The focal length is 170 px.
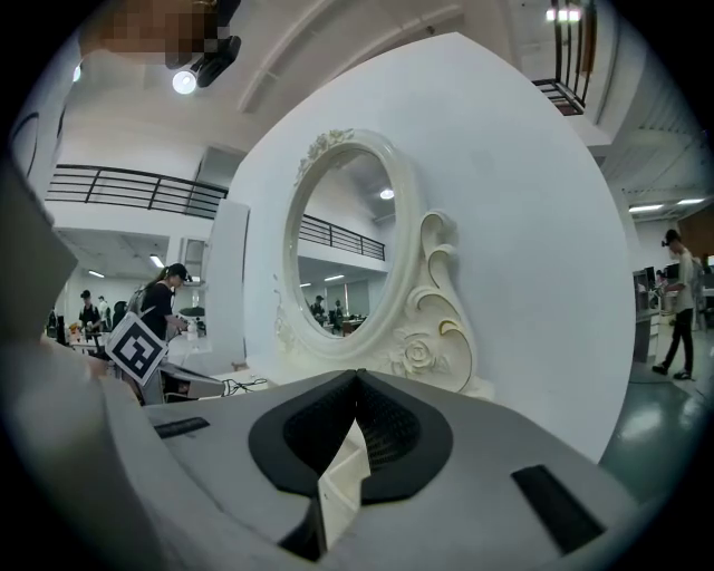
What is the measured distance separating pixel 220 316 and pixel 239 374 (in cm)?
63.4

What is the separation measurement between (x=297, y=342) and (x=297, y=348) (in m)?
0.02

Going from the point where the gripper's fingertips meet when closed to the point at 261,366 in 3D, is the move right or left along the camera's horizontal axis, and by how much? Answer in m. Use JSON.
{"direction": "left", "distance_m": 0.301}

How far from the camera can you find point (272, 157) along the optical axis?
1.01 meters

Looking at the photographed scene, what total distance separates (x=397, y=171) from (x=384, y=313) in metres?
0.28

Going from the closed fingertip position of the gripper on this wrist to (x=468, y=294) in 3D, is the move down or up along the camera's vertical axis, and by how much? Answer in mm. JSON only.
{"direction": "up", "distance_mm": 35}

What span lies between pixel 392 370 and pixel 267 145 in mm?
2006

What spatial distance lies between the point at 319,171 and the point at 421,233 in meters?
0.48

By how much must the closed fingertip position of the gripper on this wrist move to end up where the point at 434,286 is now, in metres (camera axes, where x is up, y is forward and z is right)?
(0.051, 0.147, 0.130)

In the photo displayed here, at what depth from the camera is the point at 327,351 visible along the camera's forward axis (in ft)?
1.32

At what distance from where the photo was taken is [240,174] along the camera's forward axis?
204.4cm

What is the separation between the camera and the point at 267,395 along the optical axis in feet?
0.24

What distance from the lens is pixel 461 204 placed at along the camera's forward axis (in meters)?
0.27

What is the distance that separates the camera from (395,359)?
0.29 m

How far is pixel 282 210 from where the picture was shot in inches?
29.66

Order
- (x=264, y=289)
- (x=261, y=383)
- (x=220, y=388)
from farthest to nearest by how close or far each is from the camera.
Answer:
(x=264, y=289)
(x=261, y=383)
(x=220, y=388)

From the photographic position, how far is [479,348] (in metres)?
0.24

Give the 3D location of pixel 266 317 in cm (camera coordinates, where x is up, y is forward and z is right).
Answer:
(-16.4, 78.5, -46.1)

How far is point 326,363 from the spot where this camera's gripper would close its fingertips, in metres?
0.35

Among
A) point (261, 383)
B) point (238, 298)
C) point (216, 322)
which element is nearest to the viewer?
point (261, 383)

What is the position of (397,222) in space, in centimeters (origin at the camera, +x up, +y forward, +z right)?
(11.4, 29.2, 7.4)

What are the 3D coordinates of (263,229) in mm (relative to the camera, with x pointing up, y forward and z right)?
(336, 911, -560)

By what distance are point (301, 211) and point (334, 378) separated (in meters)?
0.64

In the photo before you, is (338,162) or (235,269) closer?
(338,162)

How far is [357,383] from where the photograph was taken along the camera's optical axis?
10.0 cm

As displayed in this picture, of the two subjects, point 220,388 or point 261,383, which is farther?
point 261,383
